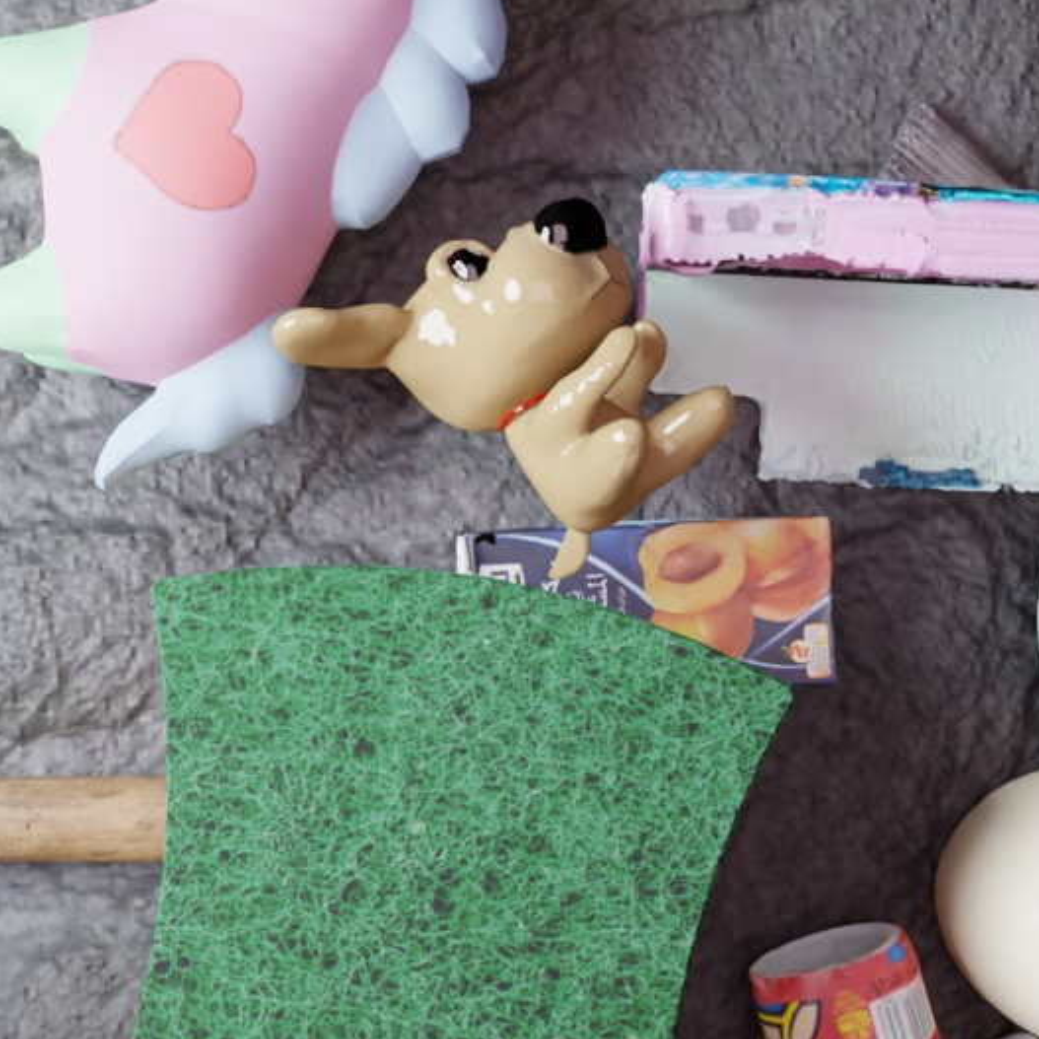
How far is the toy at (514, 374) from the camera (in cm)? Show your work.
Edge pixels: (316, 306), (561, 578)
True span ≈ 11.8 cm
Apparent span = √((561 − 316)² + (578 − 306)²) = 366 px
Focal length ≈ 1810 px
Depth = focal length × true span ÷ apparent span = 1810 × 11.8 ÷ 366 = 58.4 cm
